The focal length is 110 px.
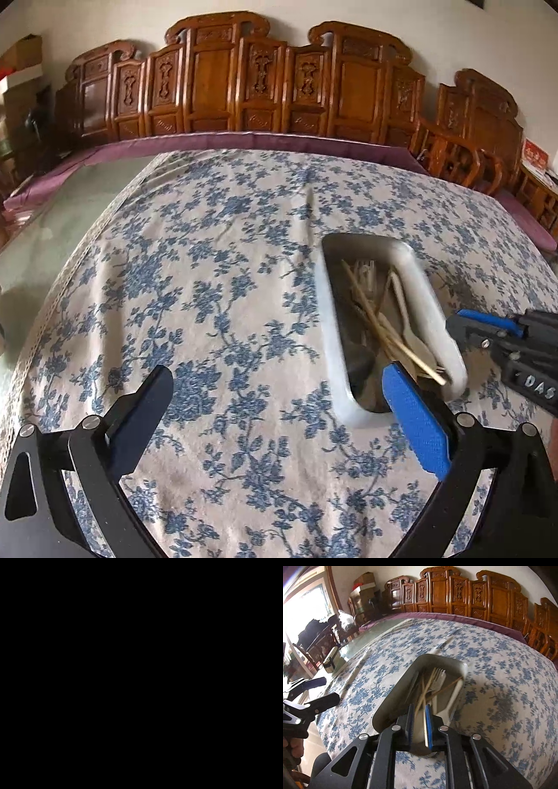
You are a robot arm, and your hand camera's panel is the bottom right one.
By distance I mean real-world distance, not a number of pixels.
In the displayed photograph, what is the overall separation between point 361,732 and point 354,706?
0.279 ft

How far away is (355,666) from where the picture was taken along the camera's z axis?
1.247 ft

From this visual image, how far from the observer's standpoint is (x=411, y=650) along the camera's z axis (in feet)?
1.225

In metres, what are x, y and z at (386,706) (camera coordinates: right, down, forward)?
(-0.062, 0.046, 0.191)

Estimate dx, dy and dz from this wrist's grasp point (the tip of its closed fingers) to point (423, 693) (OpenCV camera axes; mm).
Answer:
(7, -12, 90)

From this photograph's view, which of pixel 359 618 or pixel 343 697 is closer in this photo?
pixel 343 697

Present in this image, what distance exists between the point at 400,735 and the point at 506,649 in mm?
482

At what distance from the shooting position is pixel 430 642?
0.392m

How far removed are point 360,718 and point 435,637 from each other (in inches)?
15.76

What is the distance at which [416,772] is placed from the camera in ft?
0.451

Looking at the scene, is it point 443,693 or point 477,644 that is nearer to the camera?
point 443,693

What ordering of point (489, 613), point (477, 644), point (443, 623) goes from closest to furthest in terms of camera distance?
point (477, 644) → point (443, 623) → point (489, 613)

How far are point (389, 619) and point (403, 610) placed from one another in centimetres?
29.6

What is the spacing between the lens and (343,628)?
47.26 inches

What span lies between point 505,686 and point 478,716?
0.128m

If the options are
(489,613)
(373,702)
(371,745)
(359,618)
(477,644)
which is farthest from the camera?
(359,618)

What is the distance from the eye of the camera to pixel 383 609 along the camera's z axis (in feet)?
4.674

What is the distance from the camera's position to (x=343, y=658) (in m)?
0.462

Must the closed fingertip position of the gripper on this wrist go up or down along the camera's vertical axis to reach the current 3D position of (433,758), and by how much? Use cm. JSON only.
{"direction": "down", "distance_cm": 10.1}

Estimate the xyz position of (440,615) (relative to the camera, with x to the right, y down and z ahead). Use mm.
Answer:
(221, -701, 951)

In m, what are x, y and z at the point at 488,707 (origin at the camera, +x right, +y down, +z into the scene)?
(0.152, 0.058, 0.194)

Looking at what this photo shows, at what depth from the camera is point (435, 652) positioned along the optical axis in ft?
1.120

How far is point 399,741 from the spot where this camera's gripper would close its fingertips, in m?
0.064

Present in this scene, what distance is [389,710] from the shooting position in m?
0.198

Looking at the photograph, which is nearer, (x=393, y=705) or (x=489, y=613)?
(x=393, y=705)

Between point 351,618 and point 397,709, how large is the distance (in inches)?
73.60

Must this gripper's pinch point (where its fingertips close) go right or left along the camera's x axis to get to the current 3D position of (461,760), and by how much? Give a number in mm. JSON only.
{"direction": "right", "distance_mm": 23}
